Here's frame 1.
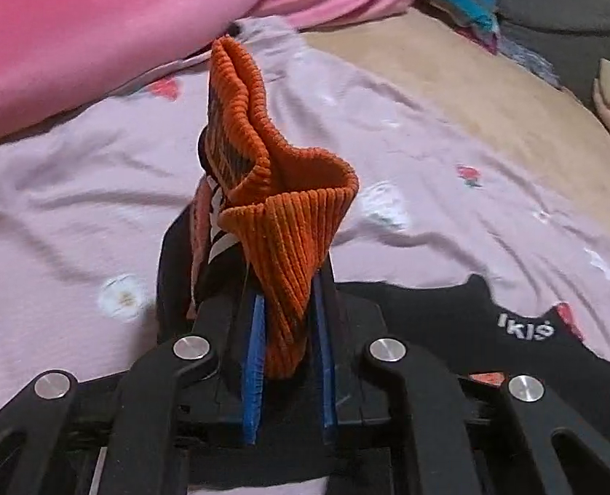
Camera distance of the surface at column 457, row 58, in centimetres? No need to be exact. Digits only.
119
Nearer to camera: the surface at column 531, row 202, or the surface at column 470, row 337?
surface at column 470, row 337
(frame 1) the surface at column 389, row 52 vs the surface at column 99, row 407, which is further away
surface at column 389, row 52
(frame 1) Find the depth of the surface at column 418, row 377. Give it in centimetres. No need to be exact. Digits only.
7
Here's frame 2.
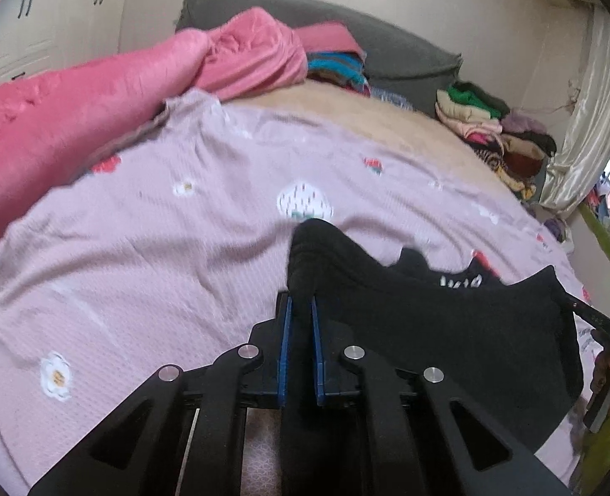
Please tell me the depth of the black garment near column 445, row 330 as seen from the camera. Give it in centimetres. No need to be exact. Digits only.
16
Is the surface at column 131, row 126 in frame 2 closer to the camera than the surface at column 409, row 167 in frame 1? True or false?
true
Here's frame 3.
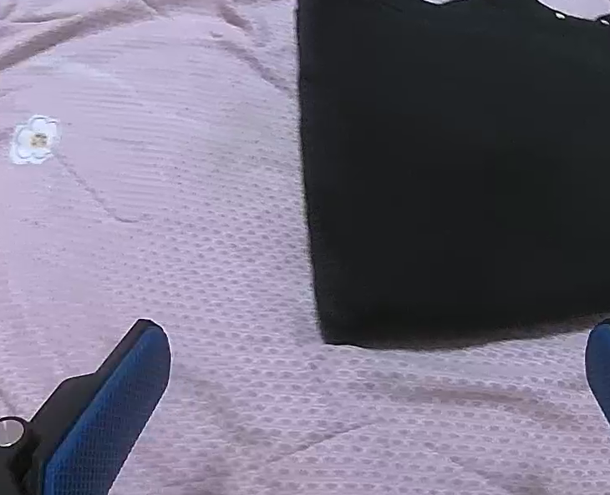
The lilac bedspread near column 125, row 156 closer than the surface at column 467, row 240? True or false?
false
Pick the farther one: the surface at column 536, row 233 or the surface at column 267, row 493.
surface at column 536, row 233
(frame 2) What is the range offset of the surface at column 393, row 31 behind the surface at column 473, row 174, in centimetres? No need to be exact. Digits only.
55
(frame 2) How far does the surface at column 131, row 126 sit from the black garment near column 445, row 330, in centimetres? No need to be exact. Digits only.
47
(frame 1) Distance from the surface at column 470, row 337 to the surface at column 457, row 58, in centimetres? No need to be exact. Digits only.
106
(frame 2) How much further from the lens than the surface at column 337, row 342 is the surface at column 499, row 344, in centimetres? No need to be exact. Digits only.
7
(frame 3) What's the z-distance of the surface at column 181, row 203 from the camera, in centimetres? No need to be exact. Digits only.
23
